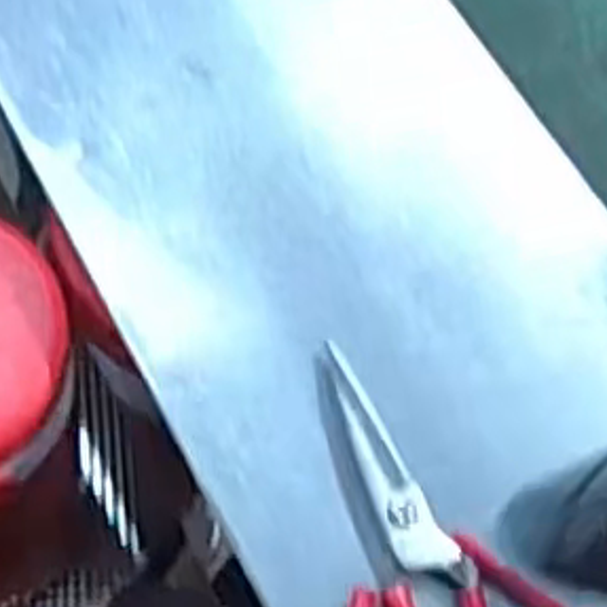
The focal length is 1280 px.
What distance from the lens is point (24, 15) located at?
2.067 feet

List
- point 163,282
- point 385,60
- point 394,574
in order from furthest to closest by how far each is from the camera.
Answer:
1. point 385,60
2. point 163,282
3. point 394,574

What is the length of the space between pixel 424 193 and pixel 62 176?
0.17m

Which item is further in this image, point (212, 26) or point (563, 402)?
point (212, 26)

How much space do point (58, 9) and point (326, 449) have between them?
0.27m

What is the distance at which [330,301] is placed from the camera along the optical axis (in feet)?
1.89

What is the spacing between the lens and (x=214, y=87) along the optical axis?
628 mm

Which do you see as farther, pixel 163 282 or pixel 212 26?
pixel 212 26

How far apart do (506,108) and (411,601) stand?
0.25m

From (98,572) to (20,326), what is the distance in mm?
254

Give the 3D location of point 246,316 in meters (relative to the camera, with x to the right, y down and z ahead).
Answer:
(-0.025, 0.006, 0.566)

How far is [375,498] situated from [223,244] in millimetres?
140

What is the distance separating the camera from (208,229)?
0.59m

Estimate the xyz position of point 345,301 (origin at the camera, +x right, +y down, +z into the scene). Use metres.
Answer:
(0.018, -0.001, 0.576)

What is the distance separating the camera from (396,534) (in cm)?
51.6

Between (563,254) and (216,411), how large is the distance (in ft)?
0.57

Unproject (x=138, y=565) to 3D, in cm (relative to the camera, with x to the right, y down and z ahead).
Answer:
(-10.3, 16.5, 79.2)

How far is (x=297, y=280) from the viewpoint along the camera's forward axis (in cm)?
58.1

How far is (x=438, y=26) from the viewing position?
0.65m

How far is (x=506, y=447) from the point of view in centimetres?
54.0

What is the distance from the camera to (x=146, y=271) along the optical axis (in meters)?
0.57

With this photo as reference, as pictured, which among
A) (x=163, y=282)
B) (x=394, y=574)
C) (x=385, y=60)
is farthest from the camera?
(x=385, y=60)

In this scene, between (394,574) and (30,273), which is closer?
(394,574)
